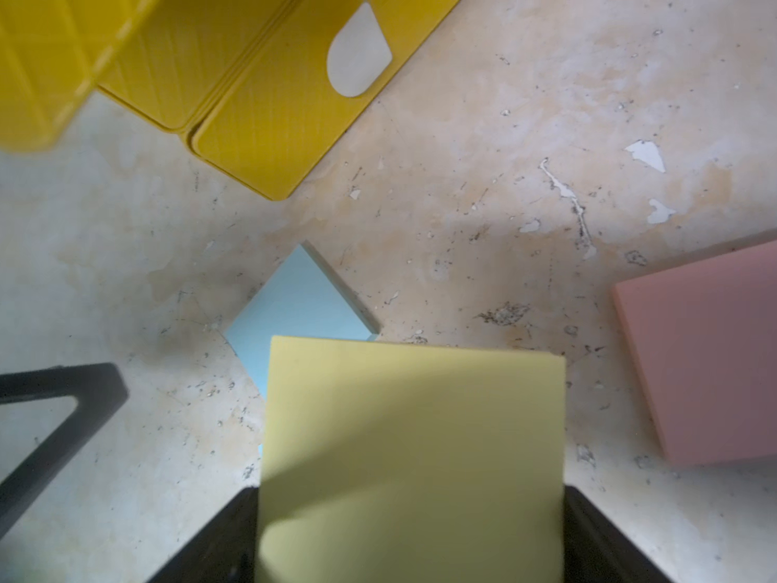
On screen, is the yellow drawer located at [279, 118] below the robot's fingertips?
No
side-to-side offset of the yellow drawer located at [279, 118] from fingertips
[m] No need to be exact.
0.07 m to the left
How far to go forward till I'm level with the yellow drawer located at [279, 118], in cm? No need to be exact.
About 15 cm
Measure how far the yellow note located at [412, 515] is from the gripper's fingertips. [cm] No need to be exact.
About 2 cm
